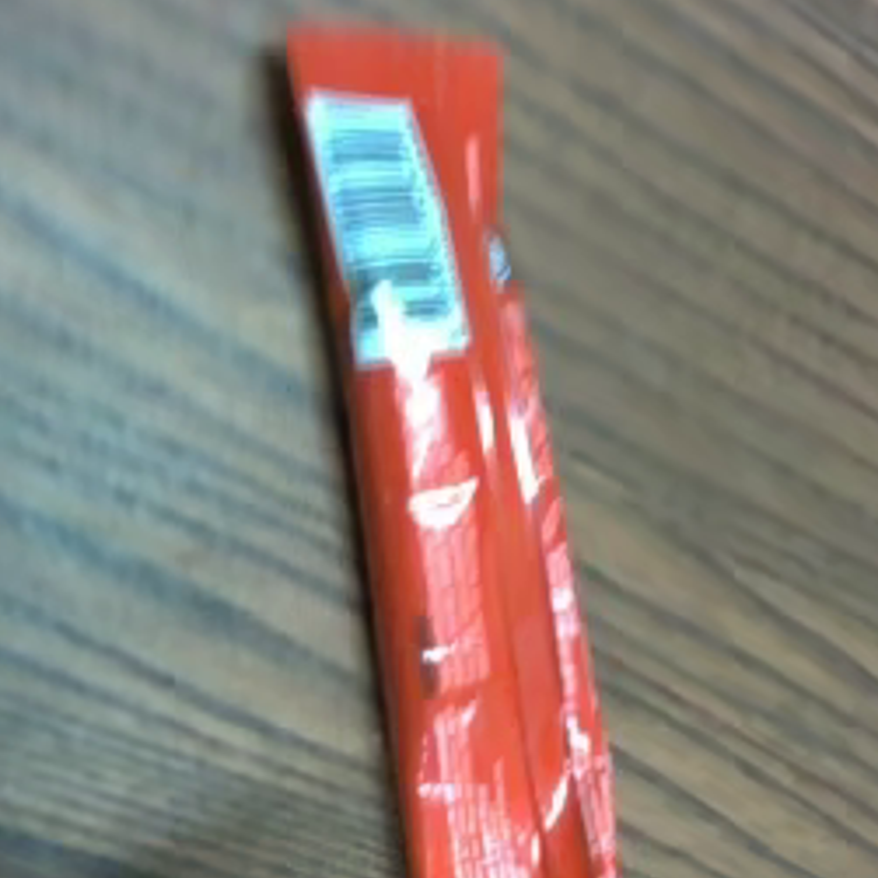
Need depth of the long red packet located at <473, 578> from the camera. That's 146 millimeters.
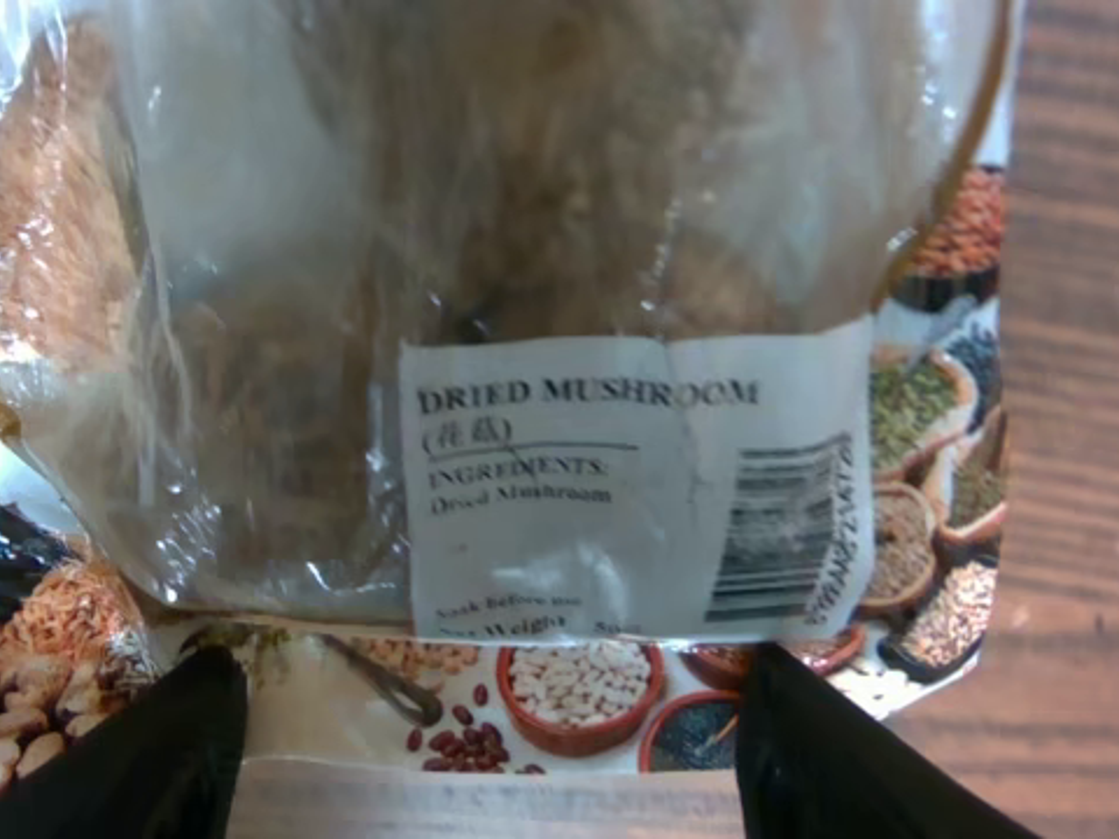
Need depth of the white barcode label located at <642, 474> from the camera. That's 72 millimeters.
